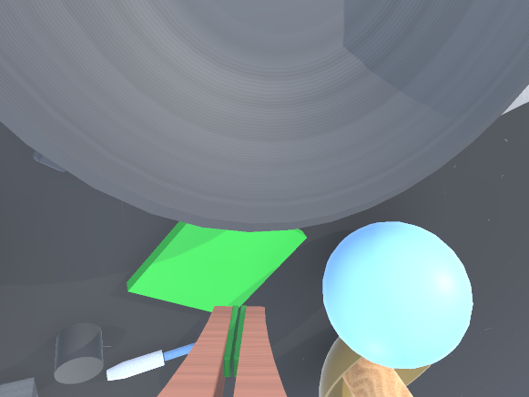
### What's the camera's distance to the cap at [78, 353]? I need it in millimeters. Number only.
137

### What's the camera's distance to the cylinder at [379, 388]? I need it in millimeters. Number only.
224

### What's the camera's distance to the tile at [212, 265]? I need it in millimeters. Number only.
151

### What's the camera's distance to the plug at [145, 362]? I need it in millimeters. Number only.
171

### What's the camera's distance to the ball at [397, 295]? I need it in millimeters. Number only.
137

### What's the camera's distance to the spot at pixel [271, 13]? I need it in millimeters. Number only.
101

